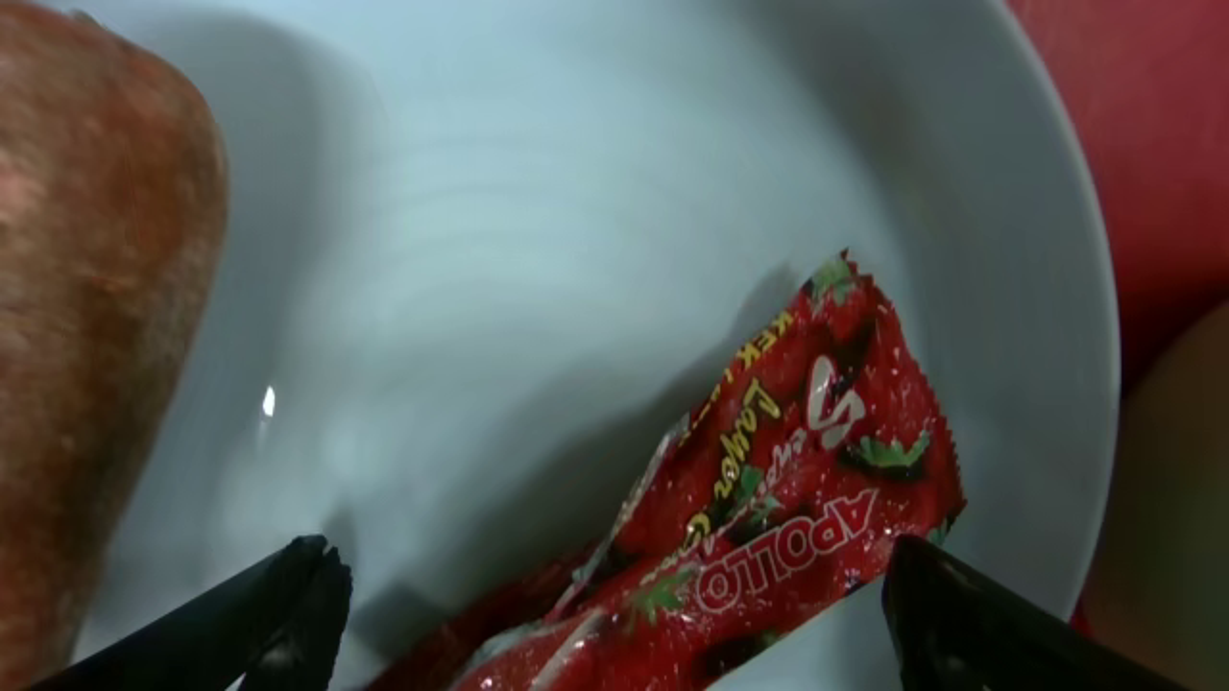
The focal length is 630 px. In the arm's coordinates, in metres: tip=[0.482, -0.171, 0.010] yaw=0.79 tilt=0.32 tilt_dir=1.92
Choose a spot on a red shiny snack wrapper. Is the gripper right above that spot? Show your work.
Red shiny snack wrapper: at (803, 471)
Spot straight below the gripper: (609, 567)
Gap right in the image: about 0.030 m
Gap up in the image: about 0.015 m
Image right, in the arm's axes = (cos(yaw), sin(yaw)) = (cos(0.79), sin(0.79)) = (0.704, 0.710)
Image up, in the arm's axes = (-sin(yaw), cos(yaw)) = (-0.710, 0.704)
Move = gap right * image right + gap up * image up = 0.030 * (0.704, 0.710) + 0.015 * (-0.710, 0.704) = (0.010, 0.032) m
Target = tip + move = (0.482, -0.171) + (0.010, 0.032) = (0.492, -0.139) m
Distance to move = sqrt(0.010^2 + 0.032^2) = 0.034 m
Lined up (within 0.02 m)? 0.034 >= 0.02, so no
